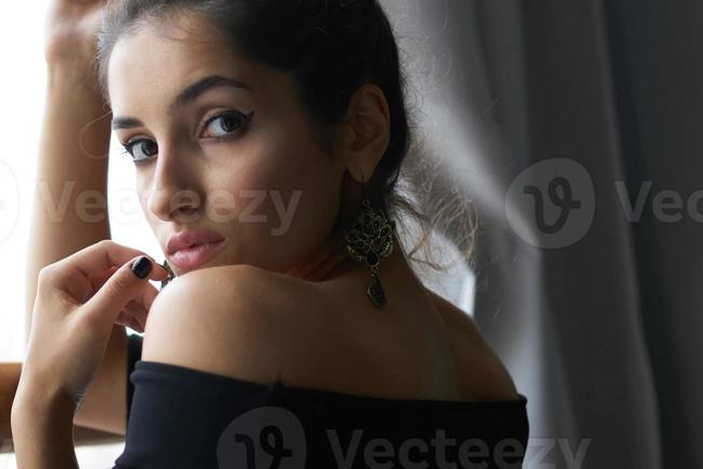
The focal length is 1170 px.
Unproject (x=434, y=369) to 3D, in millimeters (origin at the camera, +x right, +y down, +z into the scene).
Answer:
(76, 124, 1079)

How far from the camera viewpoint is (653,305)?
6.12 ft

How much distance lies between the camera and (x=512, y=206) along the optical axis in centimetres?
161

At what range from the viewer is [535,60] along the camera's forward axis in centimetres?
170

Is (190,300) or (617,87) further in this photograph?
(617,87)

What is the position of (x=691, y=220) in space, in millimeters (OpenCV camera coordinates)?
(535, -21, 1855)

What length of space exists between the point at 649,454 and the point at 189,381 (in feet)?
3.18

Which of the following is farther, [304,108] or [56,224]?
[56,224]

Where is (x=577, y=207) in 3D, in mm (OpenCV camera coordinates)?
(325, -38, 1694)

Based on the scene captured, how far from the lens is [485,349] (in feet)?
4.12

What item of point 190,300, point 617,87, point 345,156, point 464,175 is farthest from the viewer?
point 617,87

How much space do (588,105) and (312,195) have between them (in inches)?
29.3

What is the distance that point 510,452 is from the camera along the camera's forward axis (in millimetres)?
1124

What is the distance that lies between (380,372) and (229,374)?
15 cm

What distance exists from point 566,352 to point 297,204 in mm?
686

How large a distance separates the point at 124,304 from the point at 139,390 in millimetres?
147

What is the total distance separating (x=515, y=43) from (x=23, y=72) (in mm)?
671

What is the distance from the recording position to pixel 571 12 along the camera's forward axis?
1.73 metres

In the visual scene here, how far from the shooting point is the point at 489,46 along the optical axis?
1.60 m

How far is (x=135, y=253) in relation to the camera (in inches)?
45.5

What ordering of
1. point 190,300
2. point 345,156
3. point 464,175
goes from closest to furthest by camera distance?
1. point 190,300
2. point 345,156
3. point 464,175

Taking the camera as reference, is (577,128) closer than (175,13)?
No

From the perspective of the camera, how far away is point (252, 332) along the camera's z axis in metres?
0.94
